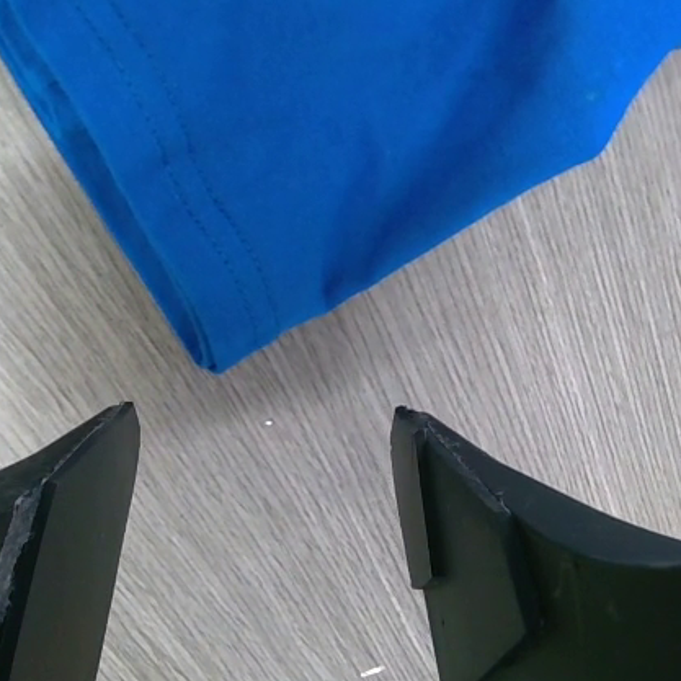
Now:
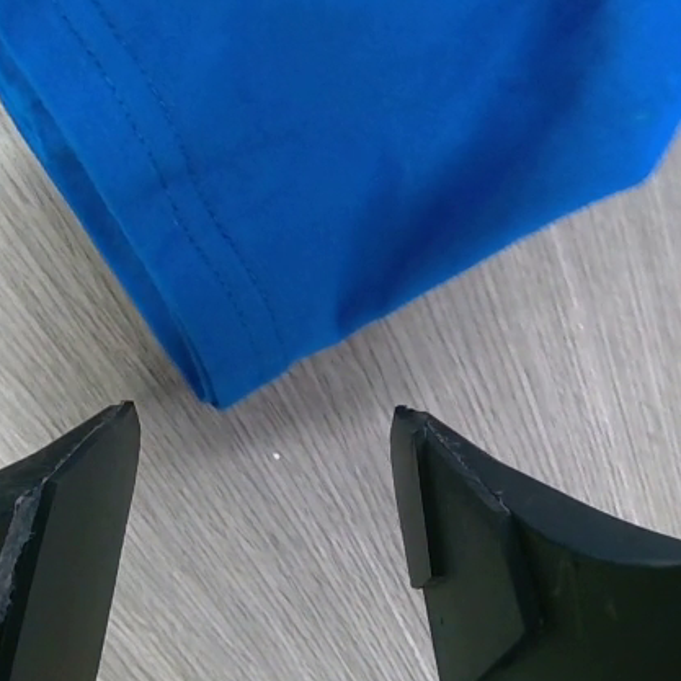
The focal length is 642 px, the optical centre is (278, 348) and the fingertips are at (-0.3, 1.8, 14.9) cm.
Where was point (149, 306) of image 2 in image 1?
[151, 275]
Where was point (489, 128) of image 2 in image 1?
[459, 113]
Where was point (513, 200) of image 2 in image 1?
[483, 177]
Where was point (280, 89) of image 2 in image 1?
[271, 76]
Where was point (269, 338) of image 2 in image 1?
[263, 305]
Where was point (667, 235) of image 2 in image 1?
[626, 216]
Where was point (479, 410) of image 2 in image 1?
[457, 380]
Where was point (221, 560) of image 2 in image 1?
[217, 525]
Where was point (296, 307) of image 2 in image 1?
[286, 278]
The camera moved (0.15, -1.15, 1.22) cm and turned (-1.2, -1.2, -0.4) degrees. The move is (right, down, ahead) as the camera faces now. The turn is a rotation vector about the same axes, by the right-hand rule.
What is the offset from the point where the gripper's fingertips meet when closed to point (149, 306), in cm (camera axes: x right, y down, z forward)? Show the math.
In image 1: (151, 275)
Lens distortion: small
Corrected for the turn = (151, 275) rotated by (1.2, 1.2, 0.4) degrees = (165, 261)
Parallax in y = 261 - 306 = -45 px
Pixels from centre = 261 - 348 = -87 px
Depth = (focal length * move down - pixels from centre * move ahead) / parallax = (642 * (-1.15) - (-87) * 1.22) / (-45) = (-738.3 - (-106.14)) / (-45) = -632.16 / (-45) = 14.0 cm
Right of the camera = (x - centre x) * depth / focal length = (149 - 278) * 14.0 / 642 = -2.8 cm
Down from the camera = (y - centre y) * depth / focal length = (306 - 348) * 14.0 / 642 = -0.9 cm
From the fingertips = (right, down, depth) - fingertips = (-2.8, -0.9, 14.0) - (-0.3, 1.8, 14.9) = (-2.5, -2.7, -0.9) cm
If I closed now, would that point be between the fingertips? no
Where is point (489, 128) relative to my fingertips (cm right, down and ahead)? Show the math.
In image 1: (459, 113)
Lens distortion: small
Corrected for the turn = (459, 113) rotated by (1.2, 1.2, 0.4) degrees = (477, 97)
Parallax in y = 97 - 128 = -31 px
Pixels from centre = 97 - 348 = -251 px
Depth = (focal length * move down - pixels from centre * move ahead) / parallax = (642 * (-1.15) - (-251) * 1.22) / (-31) = (-738.3 - (-306.22)) / (-31) = -432.08 / (-31) = 13.9 cm
Right of the camera = (x - centre x) * depth / focal length = (489 - 278) * 13.9 / 642 = 4.6 cm
Down from the camera = (y - centre y) * depth / focal length = (128 - 348) * 13.9 / 642 = -4.8 cm
From the fingertips = (right, down, depth) - fingertips = (4.6, -4.8, 13.9) - (-0.3, 1.8, 14.9) = (4.9, -6.6, -1.0) cm
If I closed now, would that point be between the fingertips? no
